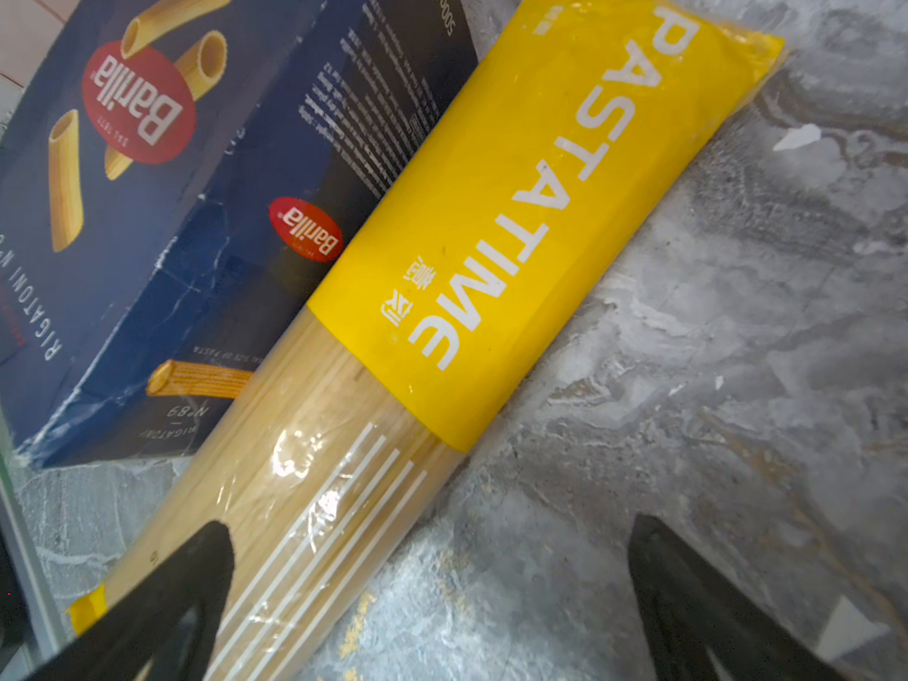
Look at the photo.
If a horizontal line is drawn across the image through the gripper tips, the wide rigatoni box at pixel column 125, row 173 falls above it.
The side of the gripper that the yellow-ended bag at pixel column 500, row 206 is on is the right.
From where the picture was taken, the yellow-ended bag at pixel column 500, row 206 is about 12.9 cm away.
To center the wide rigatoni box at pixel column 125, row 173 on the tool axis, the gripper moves 10.0 cm to the left and 6.4 cm up.
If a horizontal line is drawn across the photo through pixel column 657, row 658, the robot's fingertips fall above it.
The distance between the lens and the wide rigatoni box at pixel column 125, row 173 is 13.8 cm.
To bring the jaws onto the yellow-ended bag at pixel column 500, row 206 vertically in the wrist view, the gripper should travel 5.7 cm up.
